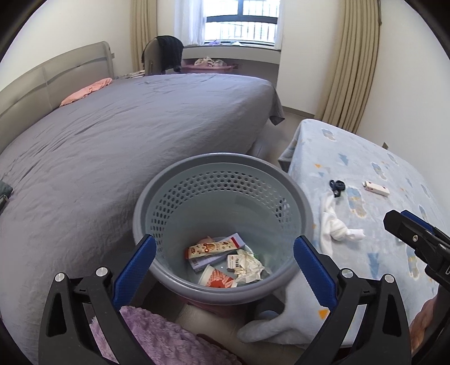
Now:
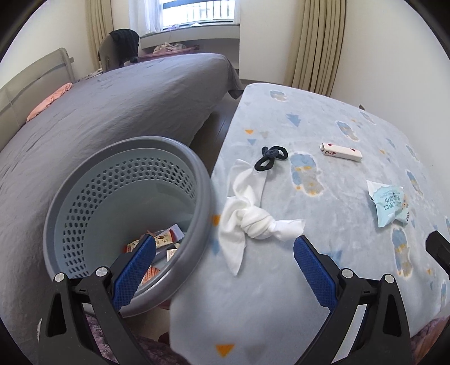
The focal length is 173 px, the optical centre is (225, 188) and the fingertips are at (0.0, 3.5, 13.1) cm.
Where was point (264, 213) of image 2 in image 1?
[343, 224]
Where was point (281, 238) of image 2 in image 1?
[353, 239]
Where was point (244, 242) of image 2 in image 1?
[330, 241]
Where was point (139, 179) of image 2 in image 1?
[221, 189]
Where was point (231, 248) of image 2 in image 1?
[327, 244]
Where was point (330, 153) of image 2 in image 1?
[369, 188]
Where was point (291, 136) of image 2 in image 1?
[344, 173]
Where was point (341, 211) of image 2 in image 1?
[377, 229]
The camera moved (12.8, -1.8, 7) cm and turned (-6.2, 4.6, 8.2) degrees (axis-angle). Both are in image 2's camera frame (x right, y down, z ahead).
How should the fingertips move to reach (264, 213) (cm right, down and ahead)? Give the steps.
In image 1: (343, 224)
Lens distortion: too large to triangulate
Depth by eye: about 15.8 cm
Right of the camera = (x - centre x) * depth / focal length = (264 - 225) * 15.8 / 173 = 3.6 cm
Down from the camera = (y - centre y) * depth / focal length = (213 - 188) * 15.8 / 173 = 2.3 cm
Offset = (right, down, depth) - fingertips = (3.6, 2.3, 15.8) - (0.0, 3.5, 13.1) = (3.6, -1.2, 2.7) cm
Between the fingers? no
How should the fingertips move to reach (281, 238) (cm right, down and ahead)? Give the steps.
In image 1: (353, 239)
Lens distortion: too large to triangulate
Depth by eye: about 14.4 cm
Right of the camera: about 5.0 cm
Down from the camera: about 4.5 cm
Offset = (right, down, depth) - fingertips = (5.0, 4.5, 14.4) - (0.0, 3.5, 13.1) = (5.0, 1.0, 1.3) cm
Between the fingers? no
